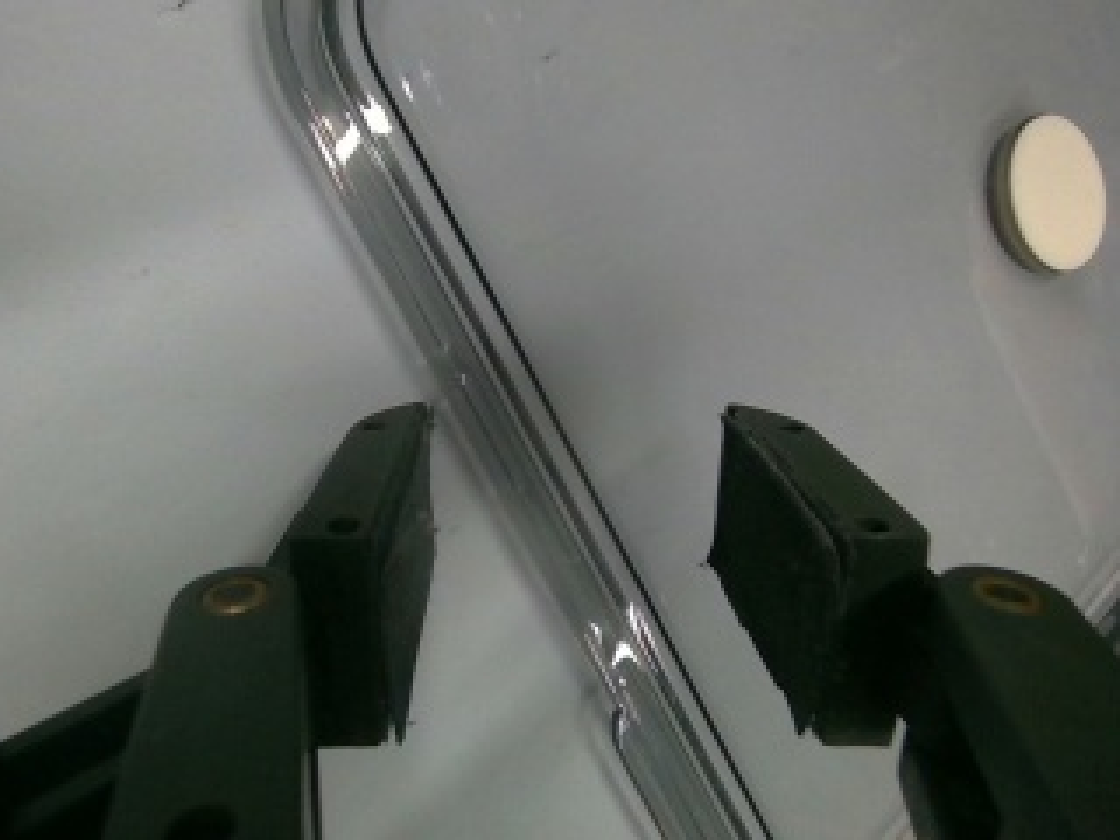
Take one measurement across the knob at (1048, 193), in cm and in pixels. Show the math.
Real span: about 3.6 cm
Edge pixels: (1048, 113), (1048, 271)
Apparent span = 271 - 113 = 158 px
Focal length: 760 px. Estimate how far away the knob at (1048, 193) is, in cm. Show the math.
Distance from the camera = focal length * real span / apparent span = 760 * 3.6 / 158 = 17.3 cm
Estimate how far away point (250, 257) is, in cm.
9.9
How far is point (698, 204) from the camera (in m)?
0.132
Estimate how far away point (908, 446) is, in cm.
15.4
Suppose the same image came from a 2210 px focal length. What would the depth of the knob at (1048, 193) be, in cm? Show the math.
Distance from the camera = focal length * real span / apparent span = 2210 * 3.6 / 158 = 50.4 cm
